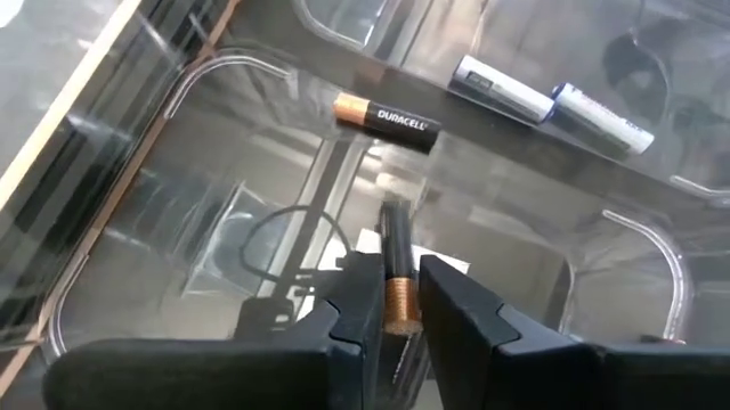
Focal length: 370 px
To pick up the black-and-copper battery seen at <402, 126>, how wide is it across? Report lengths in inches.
0.5 in
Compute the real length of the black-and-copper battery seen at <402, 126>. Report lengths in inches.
1.7 in
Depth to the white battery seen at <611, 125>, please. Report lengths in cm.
15.3 cm
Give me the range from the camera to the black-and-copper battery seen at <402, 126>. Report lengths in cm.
14.9 cm
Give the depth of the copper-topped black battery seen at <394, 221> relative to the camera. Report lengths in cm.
14.7 cm
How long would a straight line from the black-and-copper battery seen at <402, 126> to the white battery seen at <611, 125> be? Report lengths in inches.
3.5 in
